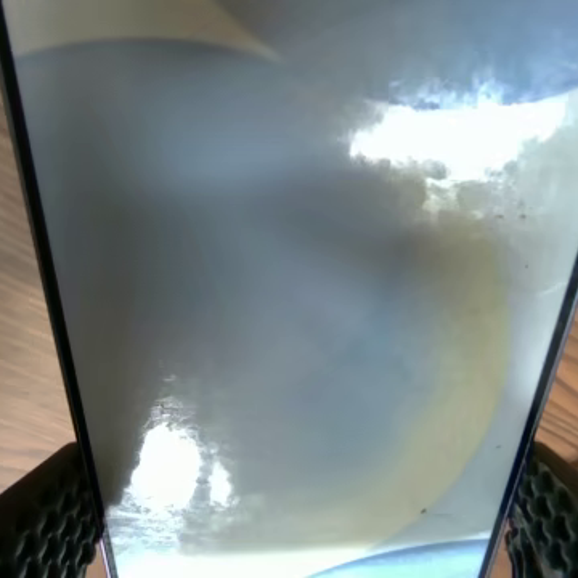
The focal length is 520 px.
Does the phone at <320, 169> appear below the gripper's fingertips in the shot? no
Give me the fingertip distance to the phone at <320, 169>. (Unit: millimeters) 57 millimeters
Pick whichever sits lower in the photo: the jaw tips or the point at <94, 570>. the point at <94, 570>
